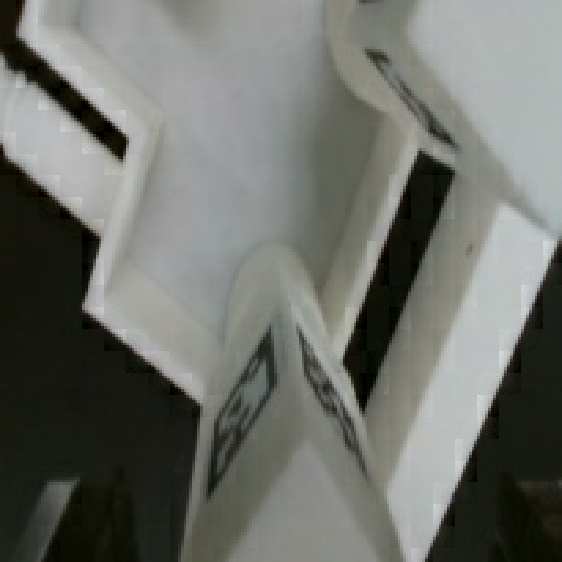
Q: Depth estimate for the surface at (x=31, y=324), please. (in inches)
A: I'd estimate 6.0 in.
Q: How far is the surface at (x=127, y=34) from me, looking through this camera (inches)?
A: 5.4 in or so.
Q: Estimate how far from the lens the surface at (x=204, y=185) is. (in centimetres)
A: It's about 14.6 cm away.
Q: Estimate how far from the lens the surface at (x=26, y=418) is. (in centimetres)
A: 15.7 cm, roughly.
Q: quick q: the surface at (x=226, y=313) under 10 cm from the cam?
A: No
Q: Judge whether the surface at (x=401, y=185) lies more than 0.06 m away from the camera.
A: Yes
